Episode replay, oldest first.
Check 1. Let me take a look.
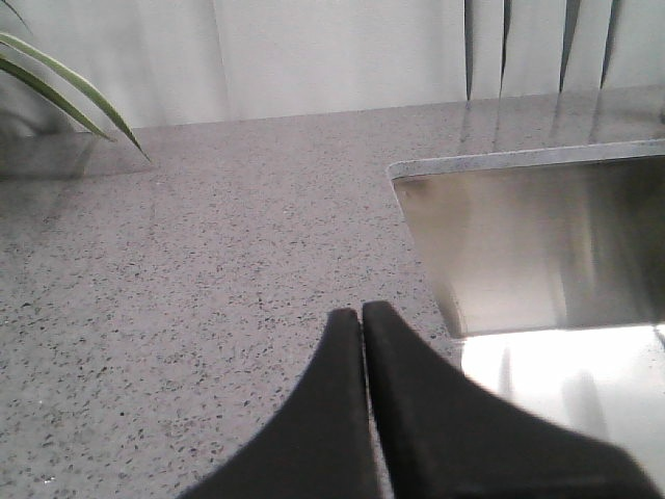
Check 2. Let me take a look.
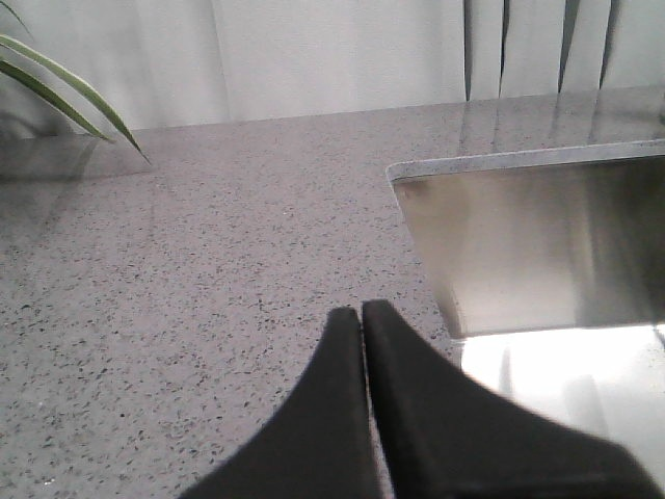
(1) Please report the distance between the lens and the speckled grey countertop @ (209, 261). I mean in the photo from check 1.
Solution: 0.332 m.
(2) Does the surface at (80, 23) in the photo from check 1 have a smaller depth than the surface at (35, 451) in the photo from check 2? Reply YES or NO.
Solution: NO.
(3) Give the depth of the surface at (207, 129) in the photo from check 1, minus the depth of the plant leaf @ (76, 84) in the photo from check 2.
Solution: 0.184 m.
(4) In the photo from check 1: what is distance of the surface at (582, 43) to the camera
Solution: 0.574 m.
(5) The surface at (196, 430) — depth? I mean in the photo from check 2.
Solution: 0.212 m.
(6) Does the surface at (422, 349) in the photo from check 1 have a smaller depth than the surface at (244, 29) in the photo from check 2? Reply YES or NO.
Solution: YES.
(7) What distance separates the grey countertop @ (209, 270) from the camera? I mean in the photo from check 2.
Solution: 0.324 m.
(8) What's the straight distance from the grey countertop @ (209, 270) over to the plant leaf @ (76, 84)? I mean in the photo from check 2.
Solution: 0.205 m.
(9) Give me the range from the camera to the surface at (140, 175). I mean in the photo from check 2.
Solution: 0.484 m.
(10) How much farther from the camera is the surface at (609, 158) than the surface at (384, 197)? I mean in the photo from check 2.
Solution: 0.062 m.
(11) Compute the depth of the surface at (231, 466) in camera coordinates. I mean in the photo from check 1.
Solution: 0.063 m.
